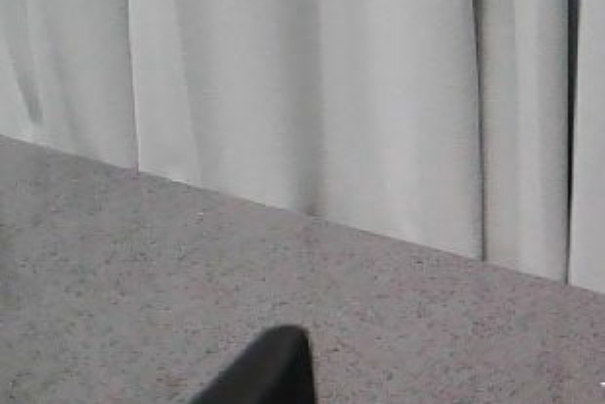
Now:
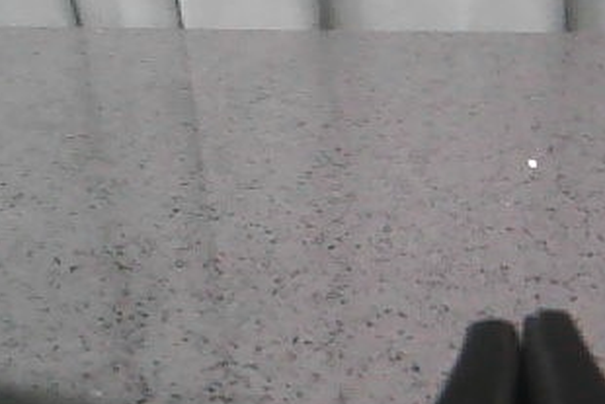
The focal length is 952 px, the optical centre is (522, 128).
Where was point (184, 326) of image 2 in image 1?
out of view
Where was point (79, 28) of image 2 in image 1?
[484, 264]
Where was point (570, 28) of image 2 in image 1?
out of view
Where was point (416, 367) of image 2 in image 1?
out of view
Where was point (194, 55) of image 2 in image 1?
[577, 329]
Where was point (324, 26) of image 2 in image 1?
out of view
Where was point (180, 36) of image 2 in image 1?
[566, 296]
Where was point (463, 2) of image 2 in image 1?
out of view
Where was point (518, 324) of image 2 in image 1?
on the gripper
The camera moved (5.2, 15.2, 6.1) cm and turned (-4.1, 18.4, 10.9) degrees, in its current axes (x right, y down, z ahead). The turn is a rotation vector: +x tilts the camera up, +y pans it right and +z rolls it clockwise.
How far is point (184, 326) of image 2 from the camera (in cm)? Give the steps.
Match in image 1: out of view, so can't triangulate
Depth ~ 33.5 cm
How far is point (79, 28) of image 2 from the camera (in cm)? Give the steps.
Match in image 1: (484, 264)
Lens distortion: small
Corrected for the turn = (484, 264) rotated by (4.1, -18.4, -10.9) degrees = (188, 237)
Parallax in y = 237 - 28 = 209 px
Pixels from centre = 237 - 128 = 109 px
Depth = (focal length * move down - pixels from centre * move ahead) / parallax = (952 * 15.2 - 109 * 6.1) / 209 = (14470.4 - 664.9) / 209 = 13805.5 / 209 = 66.1 cm
